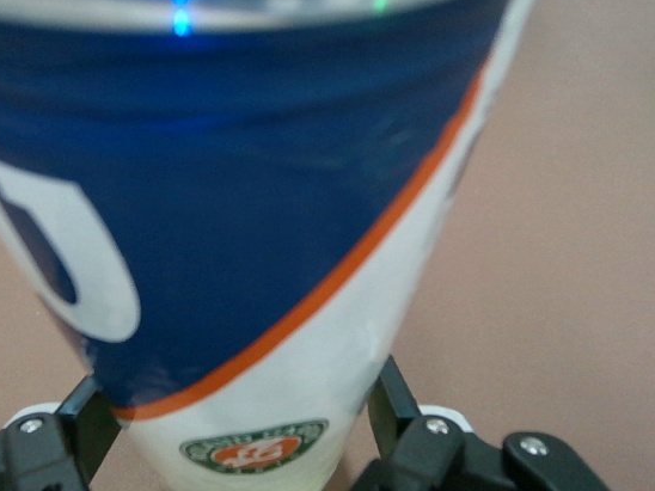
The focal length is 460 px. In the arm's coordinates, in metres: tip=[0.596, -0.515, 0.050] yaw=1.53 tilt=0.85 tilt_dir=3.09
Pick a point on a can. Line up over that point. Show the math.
Can: pixel (210, 121)
Spot straight below the gripper: (248, 384)
Error right in the image ≈ -0.004 m
Error up in the image ≈ 0.017 m
Image right, in the arm's axes = (cos(yaw), sin(yaw)) = (cos(1.53), sin(1.53)) = (0.041, 0.999)
Image up, in the arm's axes = (-sin(yaw), cos(yaw)) = (-0.999, 0.041)
Move = error right * image right + error up * image up = -0.004 * (0.041, 0.999) + 0.017 * (-0.999, 0.041) = (-0.017, -0.003) m
Target = tip + move = (0.596, -0.515) + (-0.017, -0.003) = (0.579, -0.518) m
Length of the move = sqrt((-0.017)^2 + (-0.003)^2) = 0.017 m
Lined up already (within 0.02 m)? 0.017 < 0.02, so yes
